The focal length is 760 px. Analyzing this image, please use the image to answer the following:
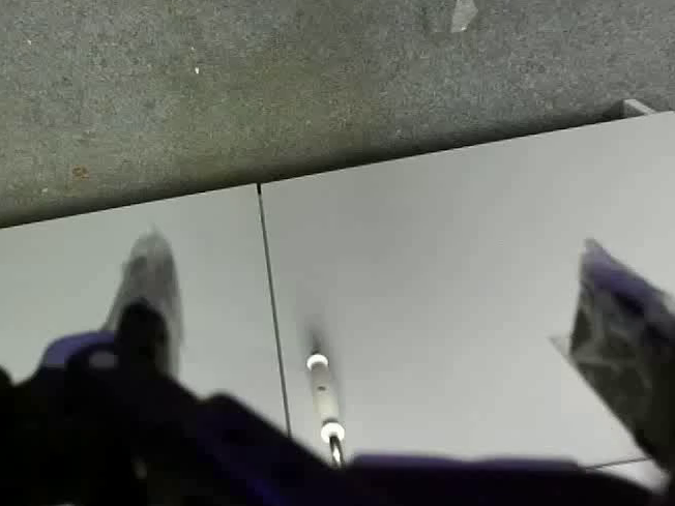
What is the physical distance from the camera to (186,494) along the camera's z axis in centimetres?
9.2

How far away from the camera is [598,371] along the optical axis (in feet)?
0.526

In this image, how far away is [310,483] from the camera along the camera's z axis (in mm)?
87

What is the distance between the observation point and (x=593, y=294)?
0.171 metres

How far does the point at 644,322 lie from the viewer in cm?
15.0

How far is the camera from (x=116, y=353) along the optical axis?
11.6cm
